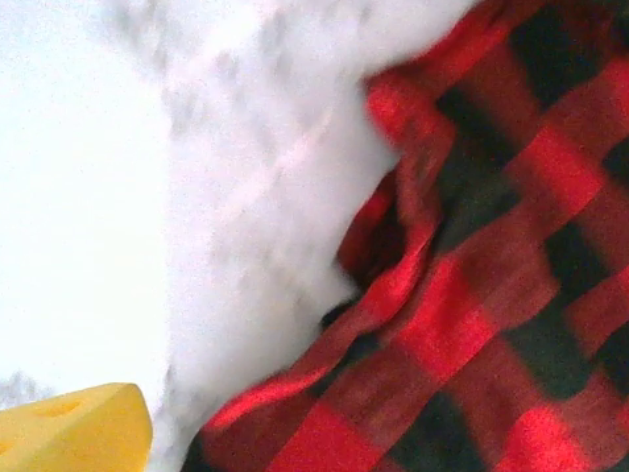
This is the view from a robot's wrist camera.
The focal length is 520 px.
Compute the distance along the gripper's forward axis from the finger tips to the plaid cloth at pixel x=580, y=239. Around 14.9 cm to go.
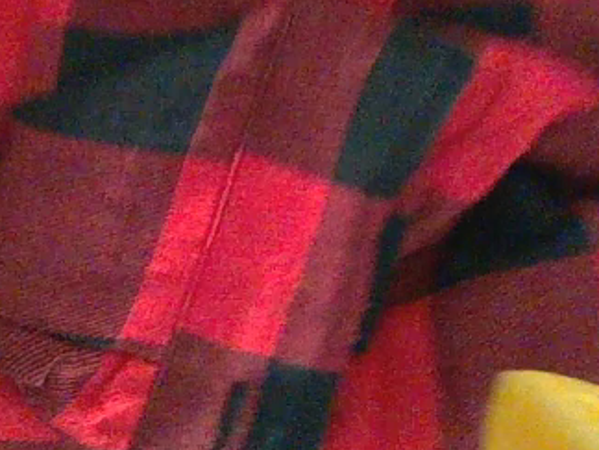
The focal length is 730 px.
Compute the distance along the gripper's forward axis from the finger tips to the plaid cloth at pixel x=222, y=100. Around 6.6 cm to go.
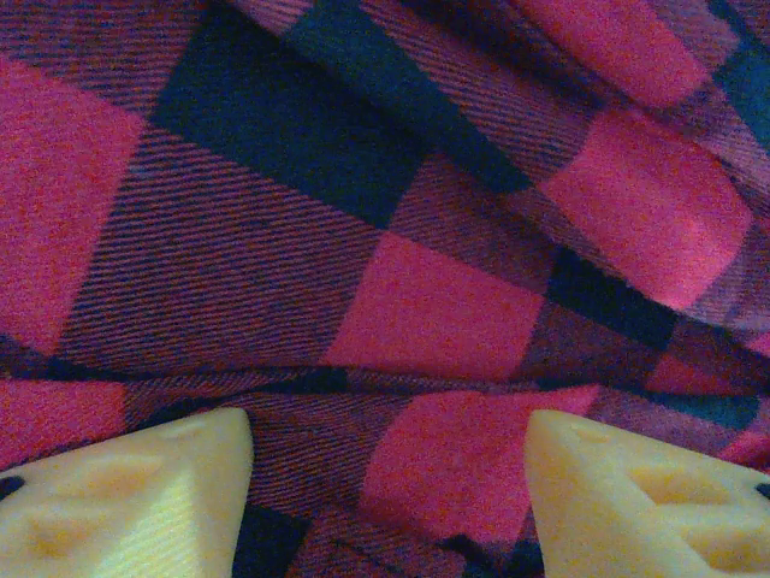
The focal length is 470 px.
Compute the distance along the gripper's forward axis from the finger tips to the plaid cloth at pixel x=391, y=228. Around 1.0 cm to go.
